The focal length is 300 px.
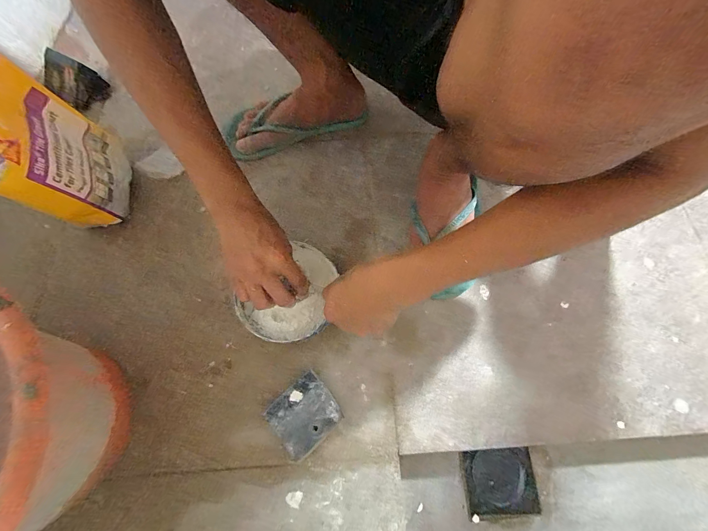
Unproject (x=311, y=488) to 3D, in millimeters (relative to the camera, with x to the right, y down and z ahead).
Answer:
(-50, 267, 361)

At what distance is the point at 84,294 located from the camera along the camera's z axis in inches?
17.16

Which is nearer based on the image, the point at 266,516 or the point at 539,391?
the point at 266,516

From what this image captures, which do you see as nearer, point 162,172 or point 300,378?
point 300,378

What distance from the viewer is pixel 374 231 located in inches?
19.16

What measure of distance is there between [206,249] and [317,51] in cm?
33.6

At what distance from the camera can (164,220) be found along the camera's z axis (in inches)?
19.35

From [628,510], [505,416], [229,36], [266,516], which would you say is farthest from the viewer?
[229,36]

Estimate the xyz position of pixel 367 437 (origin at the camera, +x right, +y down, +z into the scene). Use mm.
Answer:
(17, 218, 382)

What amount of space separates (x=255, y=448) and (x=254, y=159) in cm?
44.3

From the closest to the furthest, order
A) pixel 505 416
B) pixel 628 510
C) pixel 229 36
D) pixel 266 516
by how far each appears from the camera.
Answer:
pixel 266 516, pixel 505 416, pixel 628 510, pixel 229 36

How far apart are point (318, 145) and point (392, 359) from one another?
383 millimetres

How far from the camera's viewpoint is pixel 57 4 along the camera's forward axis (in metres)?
0.657

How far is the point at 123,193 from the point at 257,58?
0.398 meters

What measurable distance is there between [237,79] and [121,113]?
24.0cm

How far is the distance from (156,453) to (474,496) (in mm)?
438

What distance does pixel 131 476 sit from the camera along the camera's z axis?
1.186ft

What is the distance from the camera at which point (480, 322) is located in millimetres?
431

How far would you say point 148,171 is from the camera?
510 mm

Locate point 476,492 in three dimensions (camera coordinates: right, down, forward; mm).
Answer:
(179, 333, 440)

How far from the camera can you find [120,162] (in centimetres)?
49.4

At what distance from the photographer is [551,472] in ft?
1.472
